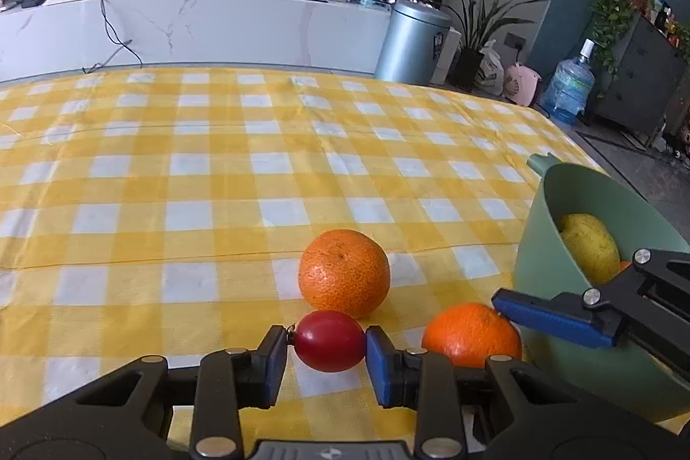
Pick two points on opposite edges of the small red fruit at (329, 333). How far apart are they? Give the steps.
Real size ~ 2.4 cm
Edge pixels: (329, 310), (329, 372)
Apparent size = 372 - 310 = 62 px
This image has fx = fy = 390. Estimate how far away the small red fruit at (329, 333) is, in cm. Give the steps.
Distance from the camera = focal length * real size / apparent size = 390 * 2.4 / 62 = 15.1 cm
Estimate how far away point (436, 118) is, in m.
0.430
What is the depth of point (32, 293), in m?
0.166
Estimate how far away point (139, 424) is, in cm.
6.2
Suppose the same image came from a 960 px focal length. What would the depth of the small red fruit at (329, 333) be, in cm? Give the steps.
Distance from the camera = focal length * real size / apparent size = 960 * 2.4 / 62 = 37.2 cm
